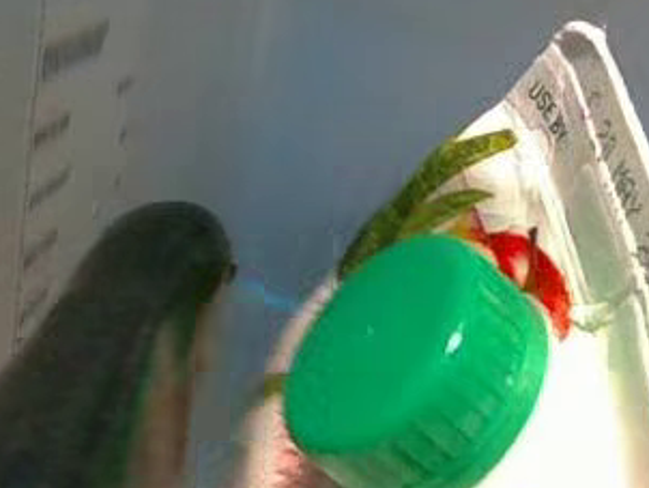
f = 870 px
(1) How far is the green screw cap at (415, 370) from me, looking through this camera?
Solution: about 7.6 centimetres
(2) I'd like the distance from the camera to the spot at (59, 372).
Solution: about 6.7 centimetres
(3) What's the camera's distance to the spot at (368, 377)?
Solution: about 7.9 centimetres
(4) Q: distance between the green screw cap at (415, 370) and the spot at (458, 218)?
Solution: about 2.5 centimetres
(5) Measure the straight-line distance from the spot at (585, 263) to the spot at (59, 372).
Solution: about 4.9 centimetres
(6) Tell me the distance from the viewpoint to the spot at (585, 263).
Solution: about 8.3 centimetres
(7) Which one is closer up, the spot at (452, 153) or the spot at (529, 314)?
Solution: the spot at (529, 314)
